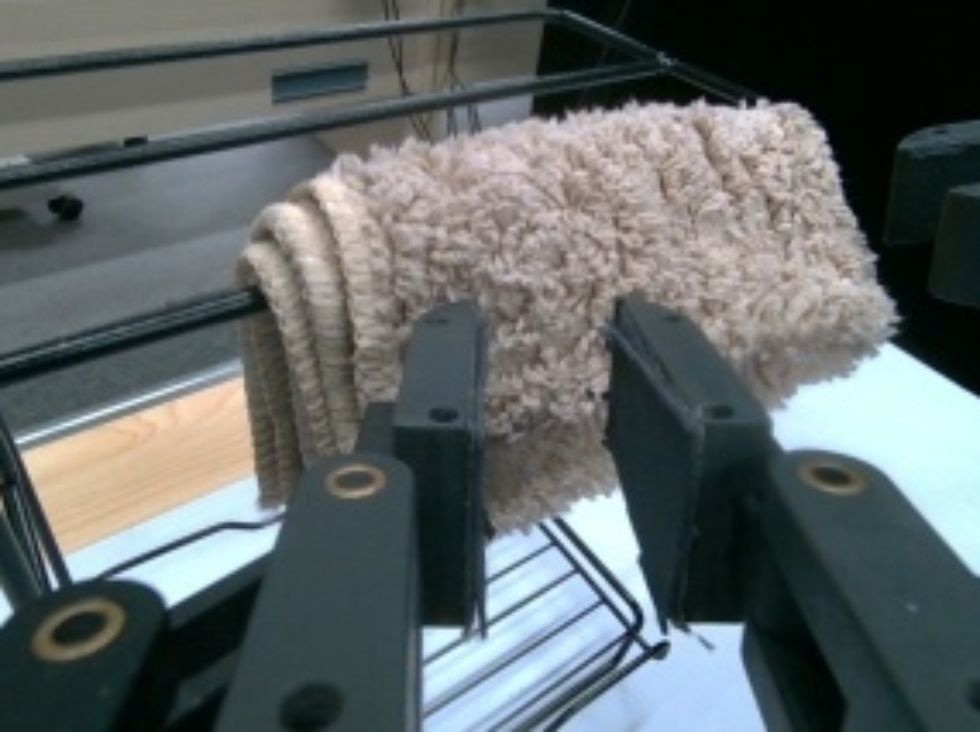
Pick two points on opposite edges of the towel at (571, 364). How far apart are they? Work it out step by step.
True span ≈ 7.1 cm
Edges: (530, 118), (594, 498)
Apparent span = sqrt((594 - 530)^2 + (498 - 118)^2) = 385 px
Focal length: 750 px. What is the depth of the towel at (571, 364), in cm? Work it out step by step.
Distance = focal length * true span / apparent span = 750 * 7.1 / 385 = 13.8 cm
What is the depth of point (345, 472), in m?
0.068
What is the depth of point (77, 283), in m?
1.485
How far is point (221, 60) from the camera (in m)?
1.354
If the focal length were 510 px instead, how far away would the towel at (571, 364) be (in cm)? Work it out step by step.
Distance = focal length * true span / apparent span = 510 * 7.1 / 385 = 9.4 cm
